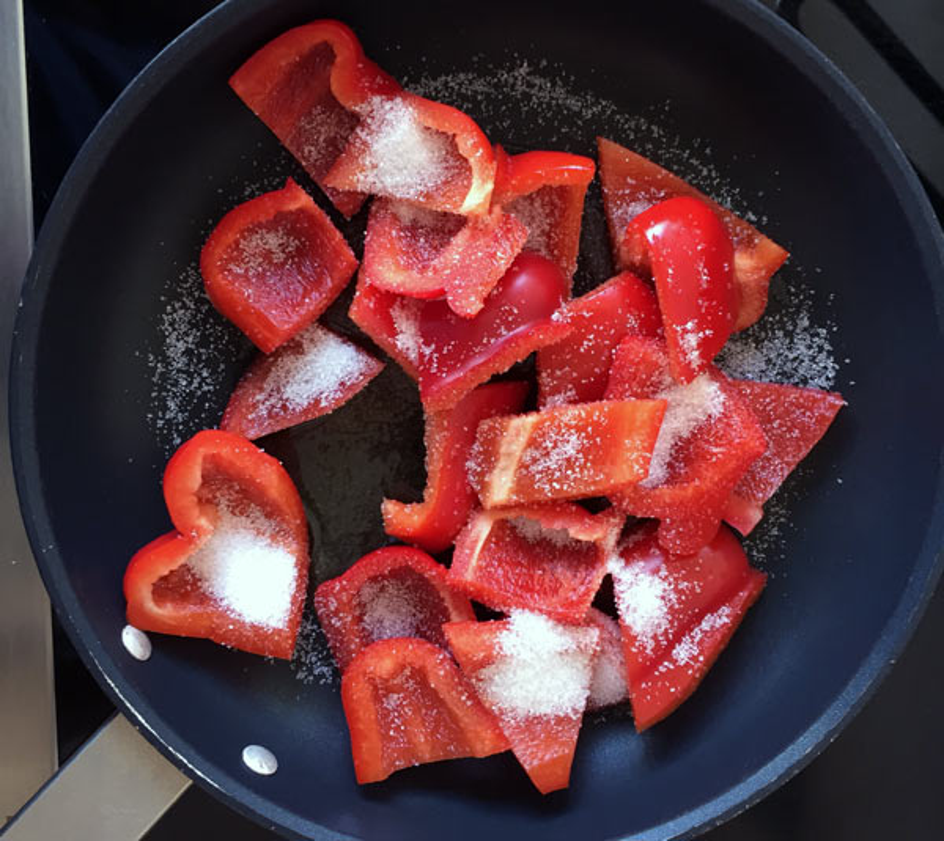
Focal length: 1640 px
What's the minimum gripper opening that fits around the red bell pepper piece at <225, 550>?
approximately 4.7 centimetres
